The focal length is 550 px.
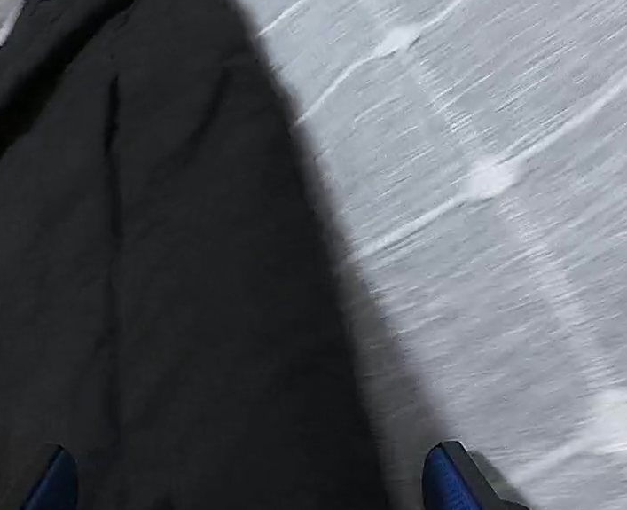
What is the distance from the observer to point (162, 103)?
238mm

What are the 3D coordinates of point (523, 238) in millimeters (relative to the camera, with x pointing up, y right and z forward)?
(5, 53, 131)

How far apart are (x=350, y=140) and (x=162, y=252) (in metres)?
0.076

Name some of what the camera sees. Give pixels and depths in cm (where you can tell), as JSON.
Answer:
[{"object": "coat", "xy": [108, 349]}, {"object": "coverlet", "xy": [605, 127], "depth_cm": 12.8}]

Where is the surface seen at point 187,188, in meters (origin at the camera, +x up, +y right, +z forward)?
(0.025, -0.046, 0.200)

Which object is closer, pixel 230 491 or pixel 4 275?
pixel 230 491

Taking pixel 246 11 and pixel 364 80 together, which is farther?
pixel 246 11

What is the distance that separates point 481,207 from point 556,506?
0.077 m

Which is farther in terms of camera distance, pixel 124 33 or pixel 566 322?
pixel 124 33

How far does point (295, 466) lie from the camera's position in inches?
4.96

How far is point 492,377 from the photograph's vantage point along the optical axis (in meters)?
0.121

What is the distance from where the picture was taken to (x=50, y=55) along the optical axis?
35.5 cm

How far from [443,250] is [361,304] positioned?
27mm

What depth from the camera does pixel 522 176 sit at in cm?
13.8

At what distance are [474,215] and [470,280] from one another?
1.8 cm

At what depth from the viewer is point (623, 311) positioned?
0.109 meters

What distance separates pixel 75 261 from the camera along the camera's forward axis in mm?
229

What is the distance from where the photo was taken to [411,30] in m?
0.185
